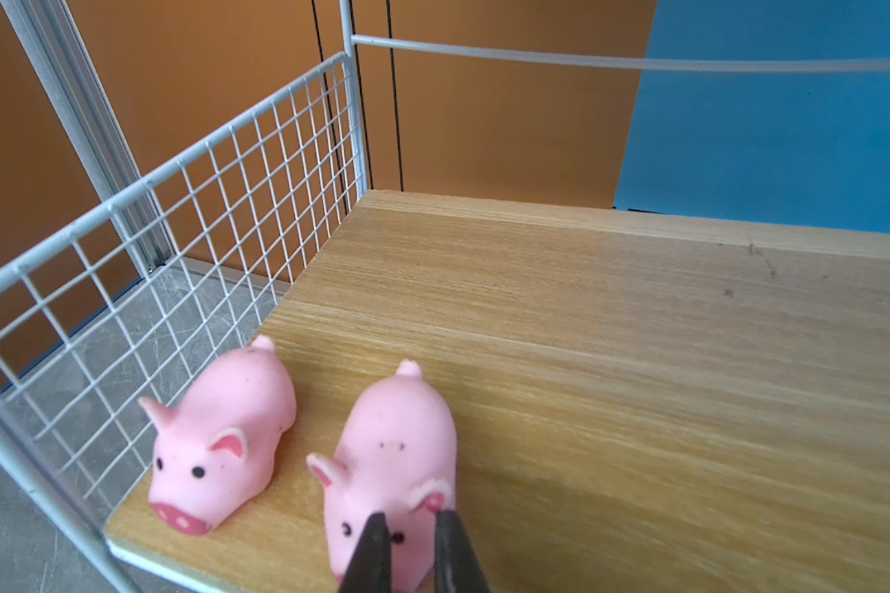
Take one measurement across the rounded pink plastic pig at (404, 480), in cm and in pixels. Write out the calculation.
Physical span ≈ 2.9 cm
Opposite edges: (324, 499), (456, 468)
Span in the image = √((456 - 324)² + (499 - 468)²) = 136 px
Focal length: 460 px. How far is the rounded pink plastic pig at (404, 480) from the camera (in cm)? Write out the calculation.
Depth = focal length · physical span / span in the image = 460 · 2.9 / 136 = 9.8 cm
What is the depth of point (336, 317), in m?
0.185
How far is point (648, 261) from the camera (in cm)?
19.5
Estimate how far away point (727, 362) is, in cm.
15.1
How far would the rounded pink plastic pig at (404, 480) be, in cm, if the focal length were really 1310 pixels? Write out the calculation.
Depth = focal length · physical span / span in the image = 1310 · 2.9 / 136 = 27.9 cm
